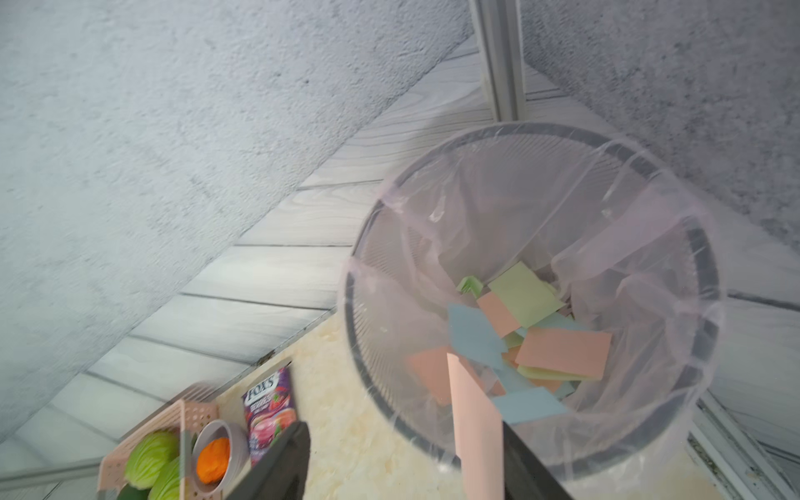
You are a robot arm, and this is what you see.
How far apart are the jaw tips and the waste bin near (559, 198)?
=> The waste bin lies roughly 22.2 cm from the fingertips.
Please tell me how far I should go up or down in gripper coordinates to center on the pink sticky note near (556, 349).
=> The up/down move of the end effector in its own frame that lines it up with the pink sticky note near (556, 349) is 11.0 cm down.
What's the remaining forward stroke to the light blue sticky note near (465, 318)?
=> The remaining forward travel before the fingers are even with the light blue sticky note near (465, 318) is 20.0 cm.
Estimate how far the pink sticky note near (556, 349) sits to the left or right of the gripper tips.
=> Relative to the jaws, the side-to-side position of the pink sticky note near (556, 349) is 15.8 cm to the right.
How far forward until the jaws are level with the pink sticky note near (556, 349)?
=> In the gripper's forward direction, the gap from the tips to the pink sticky note near (556, 349) measures 15.2 cm.
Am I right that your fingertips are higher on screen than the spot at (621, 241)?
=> No.
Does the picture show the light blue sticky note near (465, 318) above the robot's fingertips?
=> Yes.
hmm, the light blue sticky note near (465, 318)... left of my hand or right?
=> Aligning the TCP with the light blue sticky note near (465, 318) requires a shift to the right.
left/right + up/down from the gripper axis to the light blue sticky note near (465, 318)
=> To center the light blue sticky note near (465, 318) on the tool axis, the gripper moves 7.7 cm to the right and 11.1 cm down.
